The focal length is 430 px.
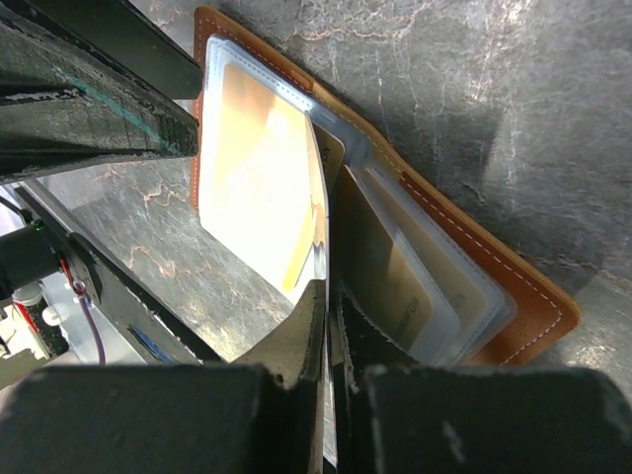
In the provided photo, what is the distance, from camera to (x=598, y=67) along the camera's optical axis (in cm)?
8.4

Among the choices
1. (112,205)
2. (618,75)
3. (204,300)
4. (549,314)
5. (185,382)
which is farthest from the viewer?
(112,205)

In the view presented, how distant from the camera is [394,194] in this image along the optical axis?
0.400 ft

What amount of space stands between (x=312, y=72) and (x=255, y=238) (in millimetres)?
78

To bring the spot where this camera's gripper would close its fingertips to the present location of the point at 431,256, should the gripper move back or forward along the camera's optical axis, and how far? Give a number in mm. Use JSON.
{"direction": "back", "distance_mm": 36}

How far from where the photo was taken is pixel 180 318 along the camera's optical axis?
0.349 metres

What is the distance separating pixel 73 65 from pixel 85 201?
312 mm

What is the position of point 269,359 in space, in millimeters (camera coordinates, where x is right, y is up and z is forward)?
(-9, -23, 80)

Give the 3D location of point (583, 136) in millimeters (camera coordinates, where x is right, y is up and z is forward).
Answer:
(59, 22, 91)

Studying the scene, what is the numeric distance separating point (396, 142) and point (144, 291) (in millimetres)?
347

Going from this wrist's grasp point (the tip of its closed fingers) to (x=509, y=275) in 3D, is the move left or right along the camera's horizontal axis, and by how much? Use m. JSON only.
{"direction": "right", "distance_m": 0.047}

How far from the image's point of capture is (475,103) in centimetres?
10.5

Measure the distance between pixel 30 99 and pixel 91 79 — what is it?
1.6 centimetres

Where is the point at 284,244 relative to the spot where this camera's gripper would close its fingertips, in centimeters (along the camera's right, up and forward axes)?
(-1.7, 1.5, 2.7)

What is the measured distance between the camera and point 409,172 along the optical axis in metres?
0.125

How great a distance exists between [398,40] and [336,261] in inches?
2.72

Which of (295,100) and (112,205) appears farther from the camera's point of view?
(112,205)

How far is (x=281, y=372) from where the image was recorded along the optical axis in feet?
0.239

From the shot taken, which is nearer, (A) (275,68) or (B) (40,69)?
(B) (40,69)

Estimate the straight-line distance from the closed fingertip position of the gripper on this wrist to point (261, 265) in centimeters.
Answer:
5.4

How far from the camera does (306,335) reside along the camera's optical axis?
0.094 meters

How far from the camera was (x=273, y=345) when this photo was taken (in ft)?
0.289

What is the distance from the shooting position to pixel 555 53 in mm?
88

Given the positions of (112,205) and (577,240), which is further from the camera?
(112,205)

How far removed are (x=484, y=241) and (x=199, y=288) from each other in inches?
8.49

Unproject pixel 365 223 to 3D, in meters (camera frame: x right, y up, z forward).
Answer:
(0.015, 0.004, 0.127)

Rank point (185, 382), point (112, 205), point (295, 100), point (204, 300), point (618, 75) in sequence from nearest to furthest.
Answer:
point (185, 382) < point (618, 75) < point (295, 100) < point (204, 300) < point (112, 205)
